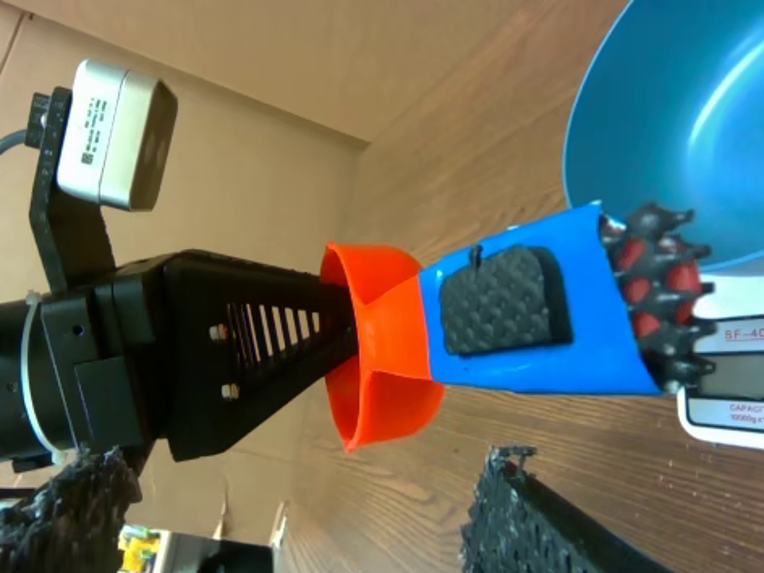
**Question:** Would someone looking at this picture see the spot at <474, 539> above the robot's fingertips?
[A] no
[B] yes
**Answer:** [A] no

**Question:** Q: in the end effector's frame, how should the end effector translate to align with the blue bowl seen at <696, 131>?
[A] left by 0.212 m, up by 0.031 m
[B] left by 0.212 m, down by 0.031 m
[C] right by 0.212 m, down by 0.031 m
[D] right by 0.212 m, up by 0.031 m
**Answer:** [D] right by 0.212 m, up by 0.031 m

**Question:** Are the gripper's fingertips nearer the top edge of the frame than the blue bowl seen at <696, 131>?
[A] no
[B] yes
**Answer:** [A] no

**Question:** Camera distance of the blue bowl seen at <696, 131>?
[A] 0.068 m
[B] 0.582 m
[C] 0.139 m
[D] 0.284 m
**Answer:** [D] 0.284 m

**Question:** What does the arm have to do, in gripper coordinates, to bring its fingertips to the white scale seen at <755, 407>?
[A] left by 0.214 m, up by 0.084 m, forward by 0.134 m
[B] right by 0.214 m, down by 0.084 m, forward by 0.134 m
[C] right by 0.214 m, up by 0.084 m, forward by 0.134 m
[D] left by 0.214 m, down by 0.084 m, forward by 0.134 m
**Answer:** [B] right by 0.214 m, down by 0.084 m, forward by 0.134 m

